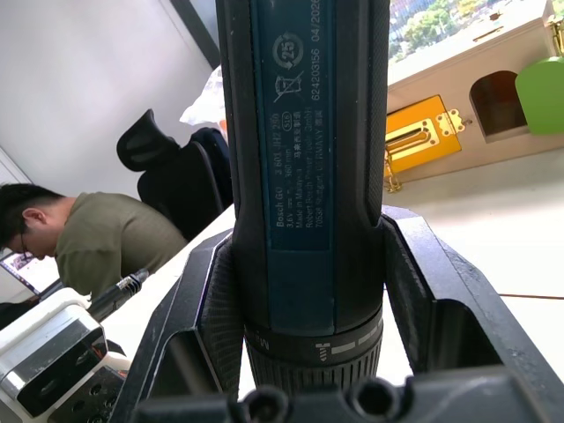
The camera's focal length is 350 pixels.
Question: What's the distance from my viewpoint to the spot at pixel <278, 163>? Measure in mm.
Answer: Approx. 68 millimeters.

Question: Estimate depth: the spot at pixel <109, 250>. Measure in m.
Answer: Approx. 0.886 meters.

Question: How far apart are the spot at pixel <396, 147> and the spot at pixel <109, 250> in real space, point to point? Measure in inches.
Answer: Approx. 31.0 inches.

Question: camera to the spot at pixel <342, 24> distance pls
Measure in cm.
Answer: Approx. 6.1 centimeters.

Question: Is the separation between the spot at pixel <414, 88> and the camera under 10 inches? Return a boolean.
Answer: False

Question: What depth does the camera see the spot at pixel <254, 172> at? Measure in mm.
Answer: Approx. 71 millimeters.

